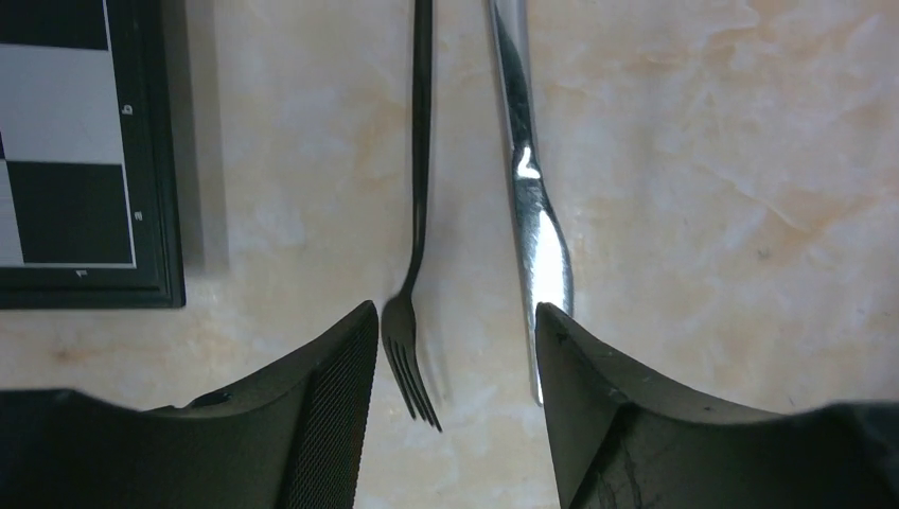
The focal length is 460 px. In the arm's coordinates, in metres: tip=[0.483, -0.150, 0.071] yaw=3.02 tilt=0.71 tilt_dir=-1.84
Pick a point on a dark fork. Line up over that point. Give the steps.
Dark fork: at (398, 315)
Spot straight below the gripper: (442, 280)
Gap right in the picture ≈ -0.019 m
Gap up in the picture ≈ -0.014 m
Picture right, in the arm's axes = (cos(yaw), sin(yaw)) = (cos(3.02), sin(3.02)) = (-0.993, 0.121)
Picture up, in the arm's axes = (-sin(yaw), cos(yaw)) = (-0.121, -0.993)
Move = gap right × picture right + gap up × picture up = -0.019 × (-0.993, 0.121) + (-0.014) × (-0.121, -0.993) = (0.021, 0.012) m
Target = tip + move = (0.483, -0.150) + (0.021, 0.012) = (0.504, -0.138) m
Distance to move = √(0.021² + 0.012²) = 0.024 m
Lined up already (within 0.02 m)? 0.024 ≥ 0.02, so no
